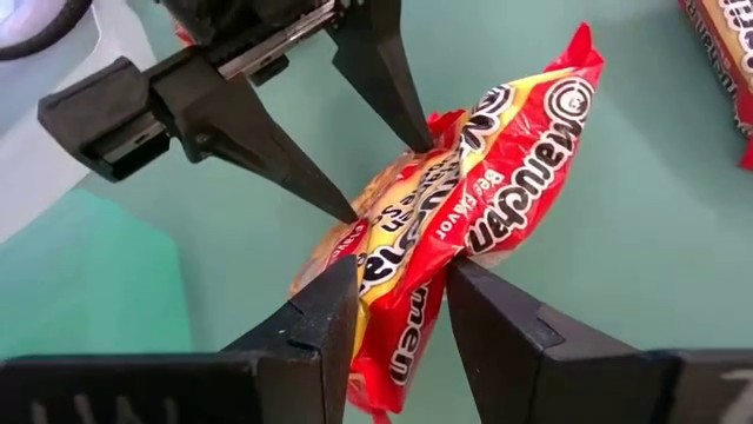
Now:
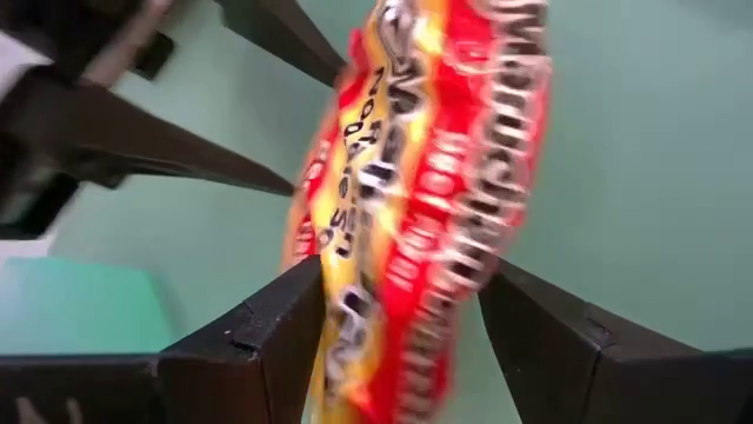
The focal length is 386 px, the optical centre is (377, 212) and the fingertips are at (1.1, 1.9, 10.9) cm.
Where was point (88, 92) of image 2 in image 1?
[235, 82]
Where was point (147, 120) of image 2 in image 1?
[267, 119]
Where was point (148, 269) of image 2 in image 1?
[178, 237]
